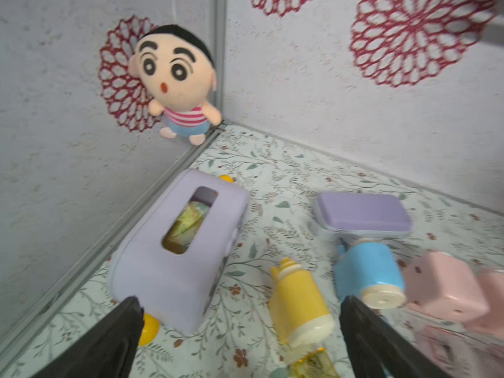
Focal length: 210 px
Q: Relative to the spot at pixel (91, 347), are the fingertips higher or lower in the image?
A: The fingertips are higher in the image.
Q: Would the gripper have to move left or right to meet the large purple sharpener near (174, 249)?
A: Easy: left.
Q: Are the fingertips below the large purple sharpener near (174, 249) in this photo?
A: Yes.
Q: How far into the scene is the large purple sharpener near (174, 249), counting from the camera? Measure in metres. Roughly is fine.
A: 0.24 metres, roughly.
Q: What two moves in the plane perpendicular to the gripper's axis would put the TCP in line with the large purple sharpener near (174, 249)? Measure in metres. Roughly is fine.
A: The gripper should go 0.08 metres left and 0.08 metres down.
